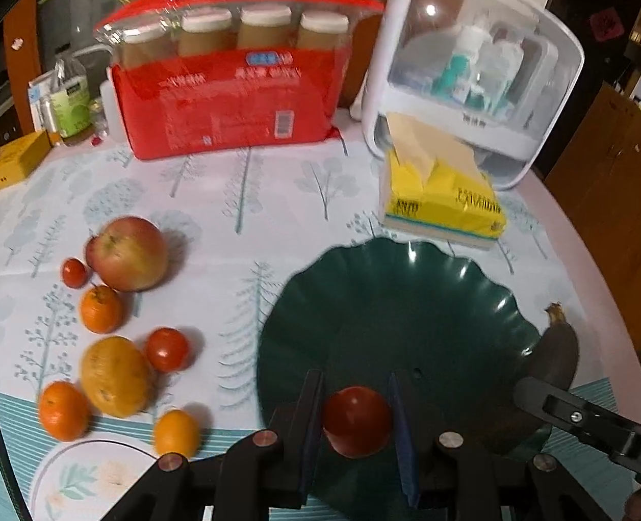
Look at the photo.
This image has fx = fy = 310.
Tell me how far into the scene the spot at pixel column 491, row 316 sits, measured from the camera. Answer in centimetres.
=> 25.4 cm.
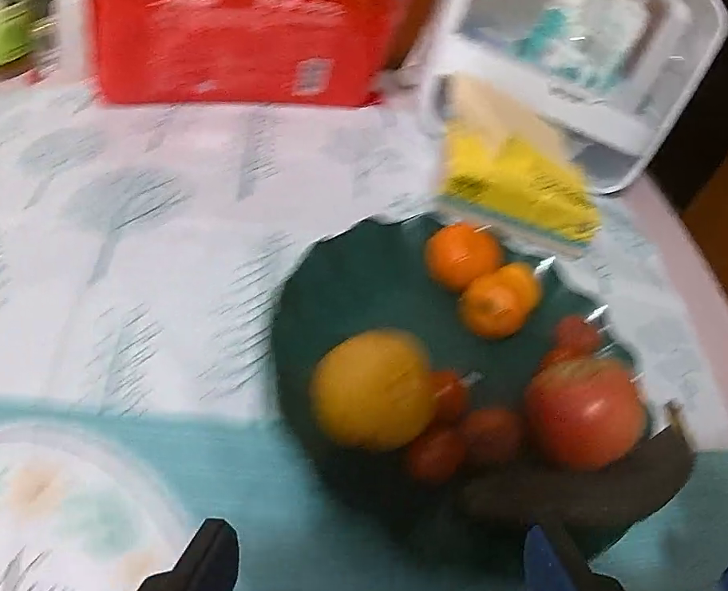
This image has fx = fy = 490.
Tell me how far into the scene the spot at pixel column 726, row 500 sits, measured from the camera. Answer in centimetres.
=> 27.4 cm.
